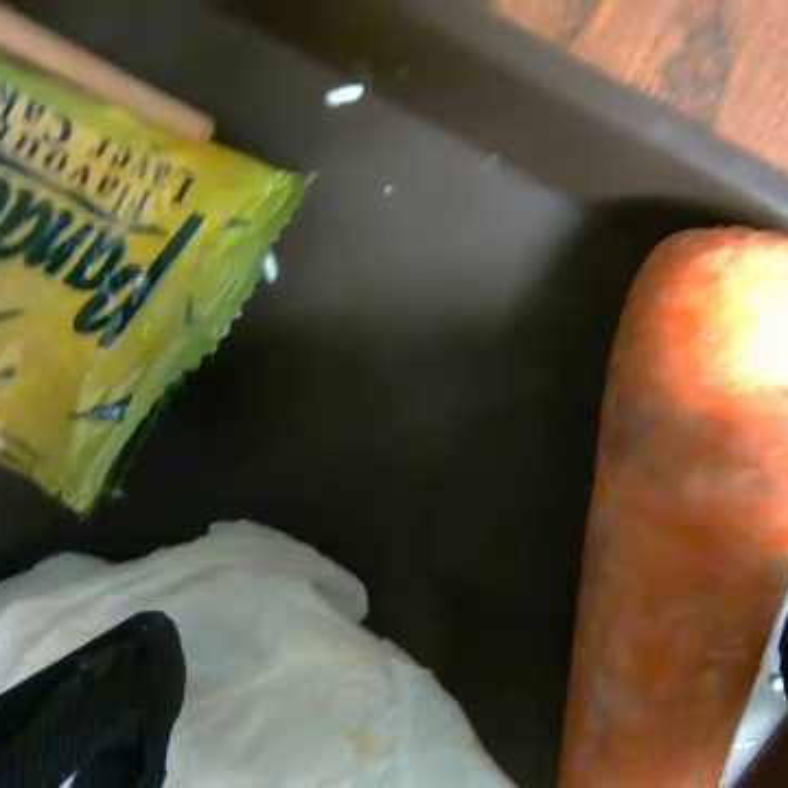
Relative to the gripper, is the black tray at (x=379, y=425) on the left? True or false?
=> True.
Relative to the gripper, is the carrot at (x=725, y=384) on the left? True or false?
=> False.
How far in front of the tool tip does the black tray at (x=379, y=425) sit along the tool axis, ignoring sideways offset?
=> I'd say 3 centimeters.
